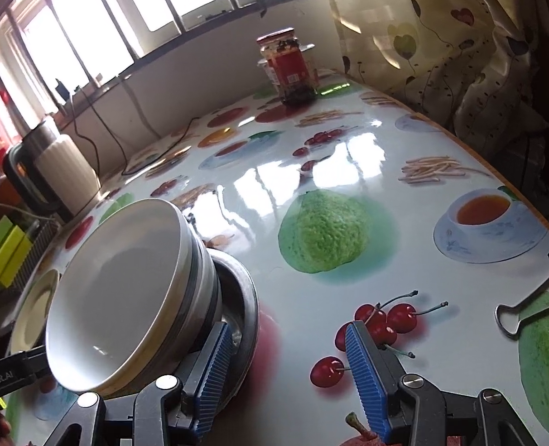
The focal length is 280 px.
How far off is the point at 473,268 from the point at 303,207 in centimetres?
14.6

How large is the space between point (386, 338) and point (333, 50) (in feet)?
2.251

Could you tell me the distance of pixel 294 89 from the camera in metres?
0.428

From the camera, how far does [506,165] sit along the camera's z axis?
0.443 meters

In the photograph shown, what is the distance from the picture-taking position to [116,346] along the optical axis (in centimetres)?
12.4

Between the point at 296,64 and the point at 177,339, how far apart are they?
437 millimetres

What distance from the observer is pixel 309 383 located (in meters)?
0.131

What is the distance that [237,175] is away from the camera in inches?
13.06

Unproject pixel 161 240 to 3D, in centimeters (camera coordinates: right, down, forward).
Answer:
(-6.1, 0.8, 14.2)

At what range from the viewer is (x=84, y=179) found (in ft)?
1.659

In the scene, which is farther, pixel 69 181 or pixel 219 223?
pixel 69 181

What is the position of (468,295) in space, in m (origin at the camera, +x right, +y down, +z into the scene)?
(0.112, 0.039, 0.129)

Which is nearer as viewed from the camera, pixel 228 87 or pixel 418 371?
pixel 418 371

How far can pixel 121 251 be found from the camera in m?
0.152

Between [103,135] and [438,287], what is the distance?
83.7 centimetres

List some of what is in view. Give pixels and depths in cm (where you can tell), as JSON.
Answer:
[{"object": "black binder clip", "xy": [546, 301]}, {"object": "red-lidded jar", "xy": [290, 68], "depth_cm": 40.2}]

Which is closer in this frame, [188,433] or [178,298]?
[188,433]

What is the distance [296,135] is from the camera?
356 millimetres
